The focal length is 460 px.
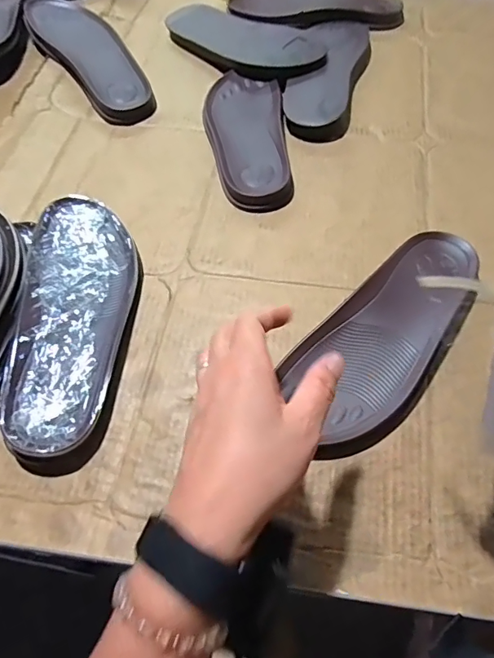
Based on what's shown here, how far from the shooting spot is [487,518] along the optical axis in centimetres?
32.6

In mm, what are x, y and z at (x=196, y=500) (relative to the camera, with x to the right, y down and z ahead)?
(-24, 80, 216)

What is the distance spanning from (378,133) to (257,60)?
7.56 inches

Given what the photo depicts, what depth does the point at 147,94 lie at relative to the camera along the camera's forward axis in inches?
24.02

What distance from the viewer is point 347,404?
1.201ft

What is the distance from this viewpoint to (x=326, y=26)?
0.660m

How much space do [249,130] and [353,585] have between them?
0.475 meters

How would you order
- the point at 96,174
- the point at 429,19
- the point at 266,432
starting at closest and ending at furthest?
the point at 266,432 < the point at 96,174 < the point at 429,19

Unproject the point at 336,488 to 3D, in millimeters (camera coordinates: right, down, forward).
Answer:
(68, 121, 343)

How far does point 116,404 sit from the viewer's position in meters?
0.392

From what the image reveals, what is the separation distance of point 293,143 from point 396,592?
477mm

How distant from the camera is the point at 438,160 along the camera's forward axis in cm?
53.5

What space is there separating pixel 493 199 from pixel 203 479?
44.4cm

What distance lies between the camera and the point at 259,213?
1.659ft

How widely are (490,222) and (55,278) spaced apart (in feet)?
1.408

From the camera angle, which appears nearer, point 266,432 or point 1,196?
point 266,432

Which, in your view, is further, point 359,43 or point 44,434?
point 359,43

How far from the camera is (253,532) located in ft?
0.698

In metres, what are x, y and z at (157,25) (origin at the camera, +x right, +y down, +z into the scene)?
(-0.131, -0.448, 0.711)

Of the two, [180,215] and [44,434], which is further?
[180,215]

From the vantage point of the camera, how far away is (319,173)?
53.0 cm

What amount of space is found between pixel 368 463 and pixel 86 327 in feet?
0.853

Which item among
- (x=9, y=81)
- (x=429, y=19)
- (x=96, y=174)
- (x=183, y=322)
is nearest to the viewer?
(x=183, y=322)
